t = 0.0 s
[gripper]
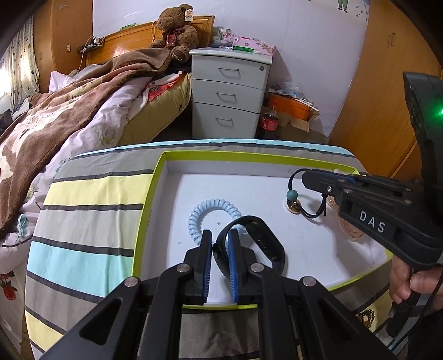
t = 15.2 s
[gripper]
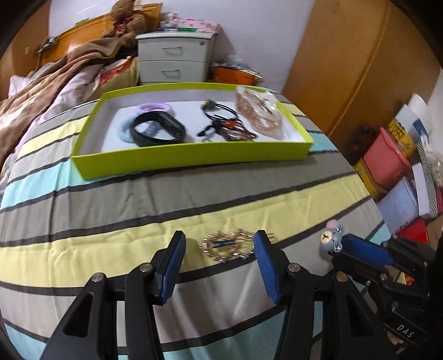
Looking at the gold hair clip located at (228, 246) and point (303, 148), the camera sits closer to the gold hair clip located at (228, 246).
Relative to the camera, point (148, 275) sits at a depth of 0.072 metres.
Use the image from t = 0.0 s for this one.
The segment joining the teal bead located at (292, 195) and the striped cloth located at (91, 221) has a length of 0.229 metres.
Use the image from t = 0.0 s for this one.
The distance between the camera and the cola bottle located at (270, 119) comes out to 0.912 metres.
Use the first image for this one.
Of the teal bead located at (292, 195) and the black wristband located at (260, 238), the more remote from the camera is the teal bead.
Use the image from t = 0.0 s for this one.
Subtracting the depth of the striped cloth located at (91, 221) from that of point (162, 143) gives 0.088 metres.
